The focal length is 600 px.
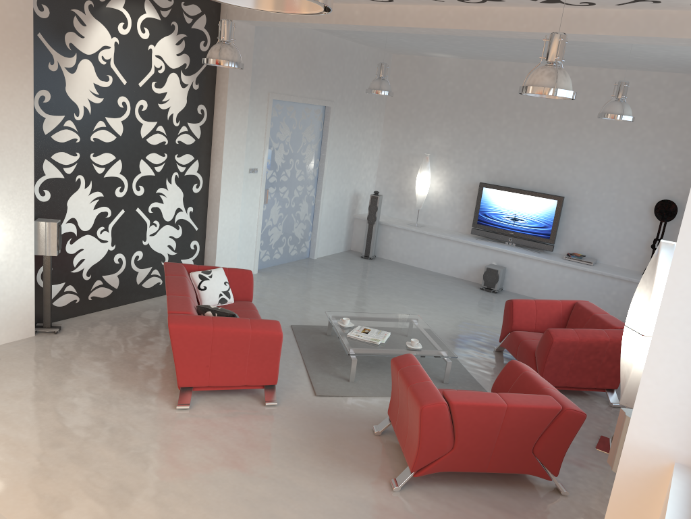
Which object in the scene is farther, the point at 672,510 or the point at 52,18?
the point at 52,18

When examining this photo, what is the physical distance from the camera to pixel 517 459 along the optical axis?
13.5 feet

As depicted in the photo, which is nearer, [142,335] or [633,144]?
[142,335]

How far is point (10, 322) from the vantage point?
5520 mm

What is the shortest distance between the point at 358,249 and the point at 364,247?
1.57 ft

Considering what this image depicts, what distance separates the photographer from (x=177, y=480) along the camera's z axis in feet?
12.8

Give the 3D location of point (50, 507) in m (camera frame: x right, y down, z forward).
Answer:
(-1.73, 1.45, 3.51)

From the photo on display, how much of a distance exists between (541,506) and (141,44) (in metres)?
5.67

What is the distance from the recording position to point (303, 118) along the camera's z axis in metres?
9.00

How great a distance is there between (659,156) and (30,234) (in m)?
8.14

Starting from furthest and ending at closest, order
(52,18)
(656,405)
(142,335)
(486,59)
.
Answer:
(486,59) → (142,335) → (52,18) → (656,405)

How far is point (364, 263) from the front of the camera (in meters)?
10.1

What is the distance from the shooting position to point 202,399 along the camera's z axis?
16.3 ft

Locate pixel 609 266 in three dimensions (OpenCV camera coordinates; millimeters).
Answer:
(3986, 107, 9052)

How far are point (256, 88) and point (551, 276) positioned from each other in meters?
5.12

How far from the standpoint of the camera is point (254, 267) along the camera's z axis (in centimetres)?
866

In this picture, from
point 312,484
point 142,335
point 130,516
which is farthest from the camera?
point 142,335

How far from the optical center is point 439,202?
10526 millimetres

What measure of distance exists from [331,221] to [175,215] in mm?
3493

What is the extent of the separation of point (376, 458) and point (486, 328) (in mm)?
3564

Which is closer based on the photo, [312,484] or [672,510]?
[672,510]

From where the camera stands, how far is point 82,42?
18.7 feet

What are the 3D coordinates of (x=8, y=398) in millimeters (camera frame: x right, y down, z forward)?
(-2599, 1069, 4614)
